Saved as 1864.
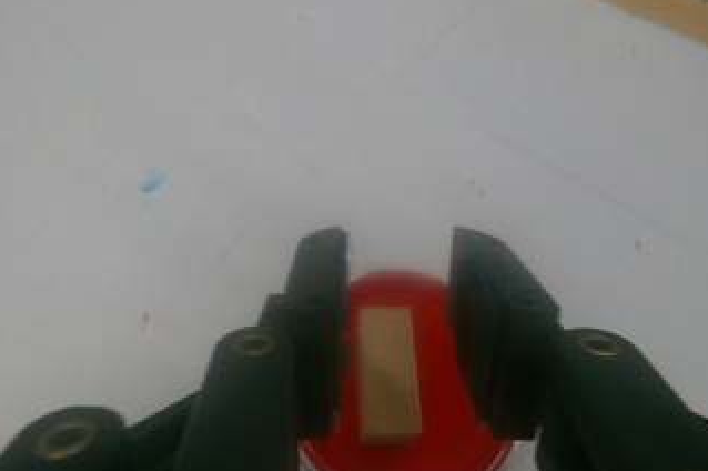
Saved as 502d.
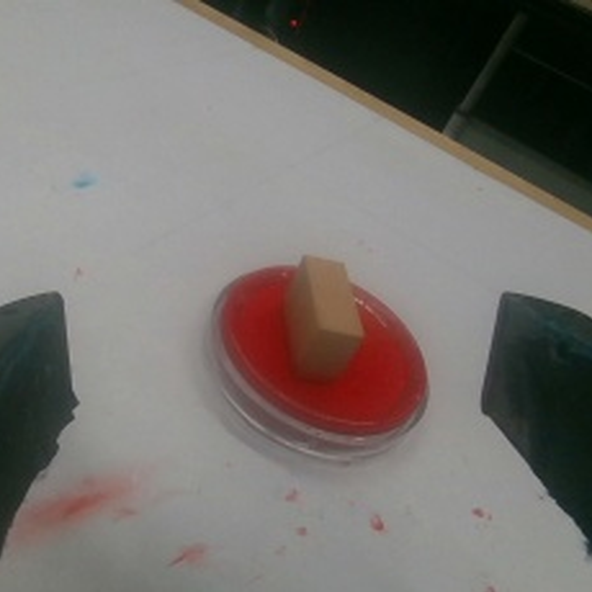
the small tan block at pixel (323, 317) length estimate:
4 centimetres
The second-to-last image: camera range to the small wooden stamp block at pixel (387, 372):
13 centimetres
